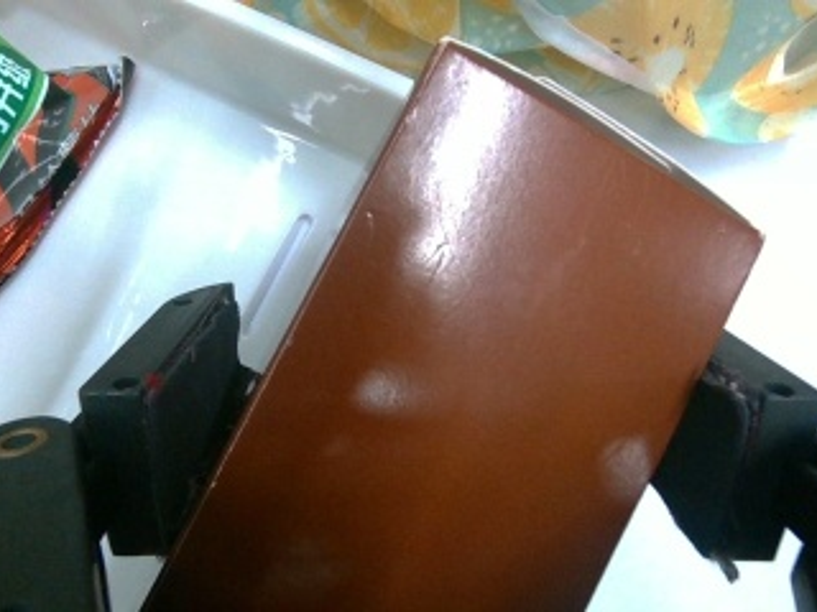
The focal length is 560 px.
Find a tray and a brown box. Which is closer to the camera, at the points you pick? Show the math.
Tray: pixel (213, 164), depth ~ 15.2 cm
Brown box: pixel (468, 371), depth ~ 6.7 cm
Depths: 6.7 < 15.2
Answer: brown box
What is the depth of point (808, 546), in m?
0.067
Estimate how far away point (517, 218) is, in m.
0.066
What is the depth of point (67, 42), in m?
0.158
